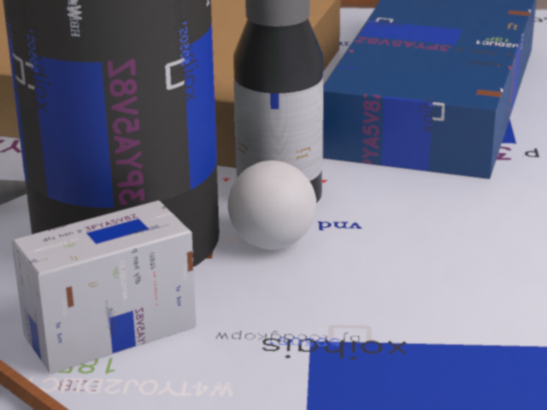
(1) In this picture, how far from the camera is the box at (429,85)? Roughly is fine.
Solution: 64 cm.
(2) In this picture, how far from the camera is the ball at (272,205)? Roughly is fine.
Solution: 55 cm.
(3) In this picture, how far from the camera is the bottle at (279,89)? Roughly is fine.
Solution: 57 cm.
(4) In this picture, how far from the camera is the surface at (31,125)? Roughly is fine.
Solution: 53 cm.
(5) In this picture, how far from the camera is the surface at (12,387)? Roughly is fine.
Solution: 48 cm.
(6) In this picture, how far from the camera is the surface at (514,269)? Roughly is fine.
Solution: 56 cm.
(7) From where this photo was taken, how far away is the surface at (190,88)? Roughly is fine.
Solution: 52 cm.
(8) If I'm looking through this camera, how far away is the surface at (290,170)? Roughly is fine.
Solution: 56 cm.
